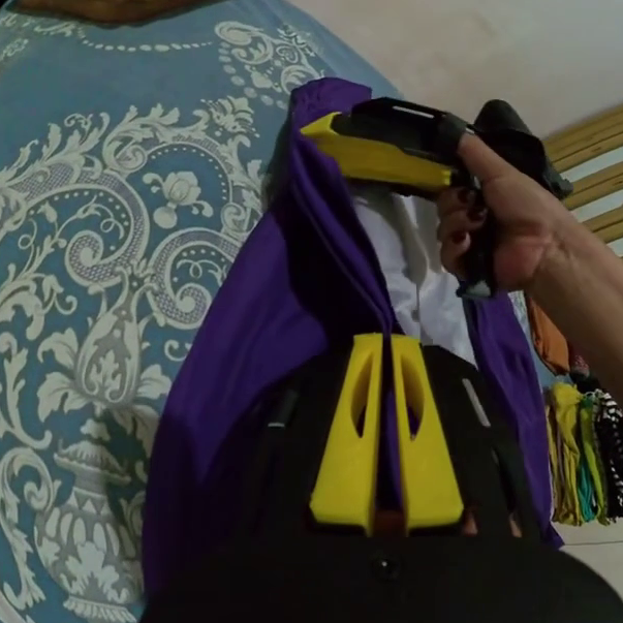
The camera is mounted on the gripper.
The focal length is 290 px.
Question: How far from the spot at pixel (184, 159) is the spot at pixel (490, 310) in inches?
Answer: 20.1 inches.

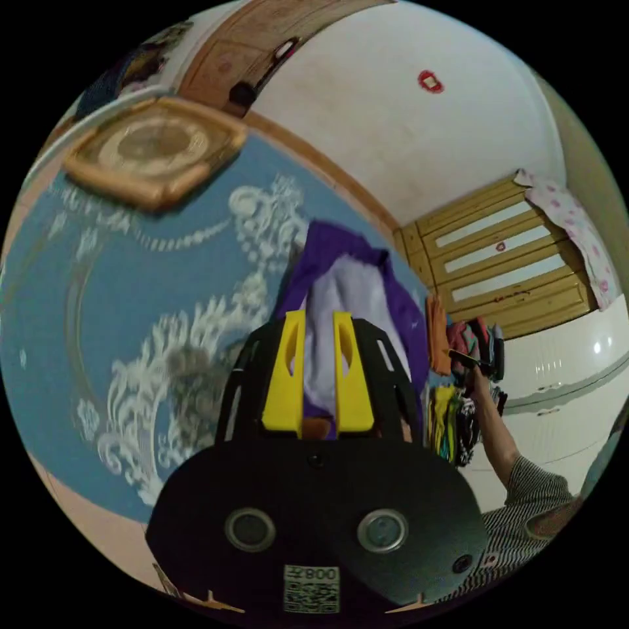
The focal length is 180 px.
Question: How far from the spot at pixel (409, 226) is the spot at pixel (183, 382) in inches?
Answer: 115.2 inches.

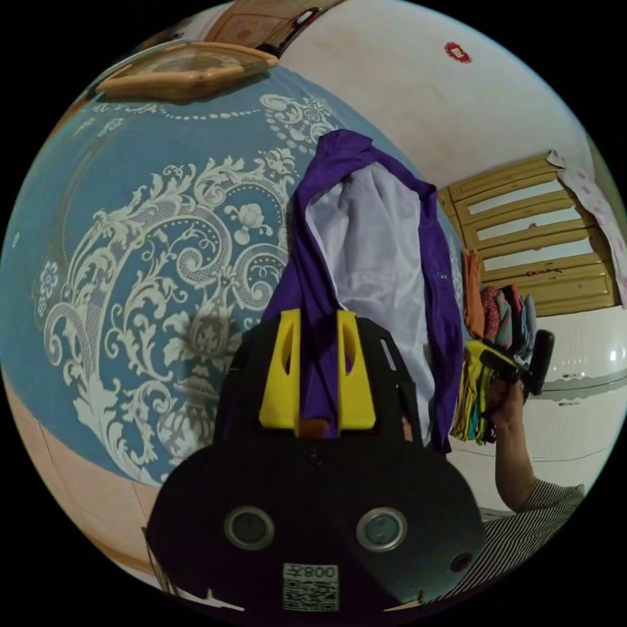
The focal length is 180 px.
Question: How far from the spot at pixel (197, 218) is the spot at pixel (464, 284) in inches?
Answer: 37.7 inches.

